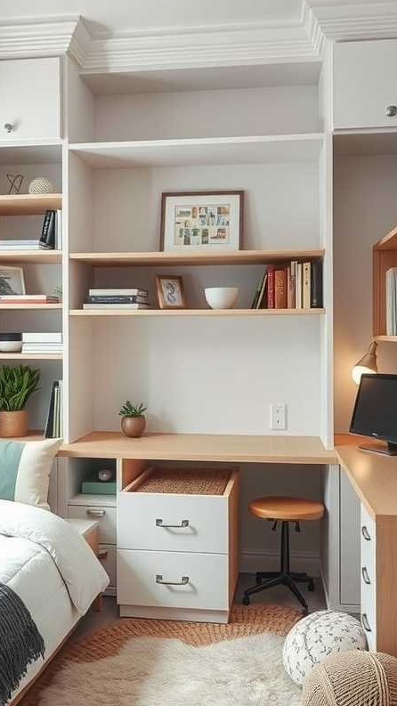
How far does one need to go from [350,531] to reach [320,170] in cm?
163

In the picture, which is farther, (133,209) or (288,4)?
(133,209)

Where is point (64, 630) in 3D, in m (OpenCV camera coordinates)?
(-0.46, 0.95, 2.44)

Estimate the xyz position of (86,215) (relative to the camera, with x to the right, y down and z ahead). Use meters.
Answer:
(-0.56, -0.69, 3.58)

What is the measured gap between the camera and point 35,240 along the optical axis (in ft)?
11.2

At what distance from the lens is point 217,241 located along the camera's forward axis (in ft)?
11.5

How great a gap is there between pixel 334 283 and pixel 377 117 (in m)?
0.81

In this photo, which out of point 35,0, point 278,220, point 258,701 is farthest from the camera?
point 278,220

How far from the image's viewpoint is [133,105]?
368cm

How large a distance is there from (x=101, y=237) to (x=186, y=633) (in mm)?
1968

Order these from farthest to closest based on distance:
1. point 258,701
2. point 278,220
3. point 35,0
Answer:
1. point 278,220
2. point 35,0
3. point 258,701

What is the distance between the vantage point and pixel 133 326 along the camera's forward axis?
3665mm

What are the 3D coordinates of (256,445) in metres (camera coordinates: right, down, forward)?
(0.27, 0.42, 3.28)

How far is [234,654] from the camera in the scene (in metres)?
2.68

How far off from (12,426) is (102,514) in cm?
66

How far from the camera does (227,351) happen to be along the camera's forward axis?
3.60 m

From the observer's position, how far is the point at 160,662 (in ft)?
8.61

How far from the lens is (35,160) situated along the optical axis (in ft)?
11.9

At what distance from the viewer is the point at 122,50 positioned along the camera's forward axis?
3.30 m

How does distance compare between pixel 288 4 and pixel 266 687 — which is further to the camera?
pixel 288 4

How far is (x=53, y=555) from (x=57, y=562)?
1.1 inches

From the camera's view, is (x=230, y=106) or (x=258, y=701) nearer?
(x=258, y=701)

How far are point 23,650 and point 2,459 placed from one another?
3.26 ft
